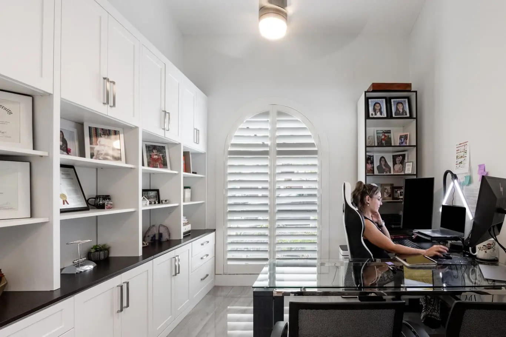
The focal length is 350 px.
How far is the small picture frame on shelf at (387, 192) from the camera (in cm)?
418.4
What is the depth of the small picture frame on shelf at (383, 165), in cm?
425.4
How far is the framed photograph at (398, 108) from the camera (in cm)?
405.1
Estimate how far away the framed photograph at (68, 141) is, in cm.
239.6
